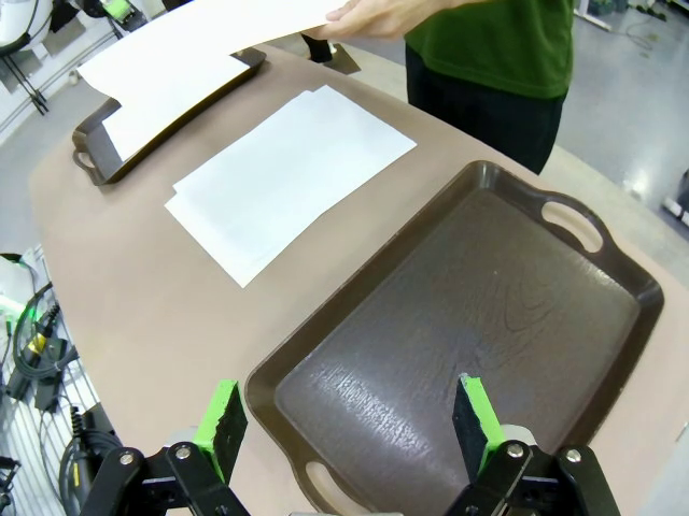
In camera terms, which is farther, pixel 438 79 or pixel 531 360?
pixel 438 79

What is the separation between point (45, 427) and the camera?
53.4cm

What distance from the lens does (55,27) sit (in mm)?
2445

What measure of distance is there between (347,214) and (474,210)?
153 mm

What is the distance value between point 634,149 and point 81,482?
2297 mm

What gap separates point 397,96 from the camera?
1.84 m

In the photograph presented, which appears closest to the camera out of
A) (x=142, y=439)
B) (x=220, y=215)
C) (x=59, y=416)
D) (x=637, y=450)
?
(x=637, y=450)

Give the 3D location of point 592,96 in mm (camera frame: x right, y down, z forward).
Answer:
(1343, -952, 1670)

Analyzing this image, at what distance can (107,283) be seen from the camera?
48.6 centimetres

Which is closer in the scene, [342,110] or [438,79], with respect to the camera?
[342,110]

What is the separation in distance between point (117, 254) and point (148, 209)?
0.08 m

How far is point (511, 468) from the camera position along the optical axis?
0.287 feet

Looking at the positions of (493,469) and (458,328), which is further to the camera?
(458,328)

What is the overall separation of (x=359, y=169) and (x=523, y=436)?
1.433 ft

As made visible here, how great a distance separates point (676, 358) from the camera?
12.46 inches

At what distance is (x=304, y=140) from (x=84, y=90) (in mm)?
3757

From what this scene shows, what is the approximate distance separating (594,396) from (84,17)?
480.8 centimetres

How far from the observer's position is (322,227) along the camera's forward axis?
467 millimetres

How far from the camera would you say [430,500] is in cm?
30.5

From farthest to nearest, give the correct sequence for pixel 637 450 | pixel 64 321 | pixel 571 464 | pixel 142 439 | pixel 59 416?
1. pixel 64 321
2. pixel 59 416
3. pixel 142 439
4. pixel 637 450
5. pixel 571 464

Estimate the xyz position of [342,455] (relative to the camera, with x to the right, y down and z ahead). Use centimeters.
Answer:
(-0.3, 17.4, 33.8)

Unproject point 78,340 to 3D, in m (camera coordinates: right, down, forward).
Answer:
(-0.379, 0.099, 0.452)

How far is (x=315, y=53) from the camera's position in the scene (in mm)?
1944
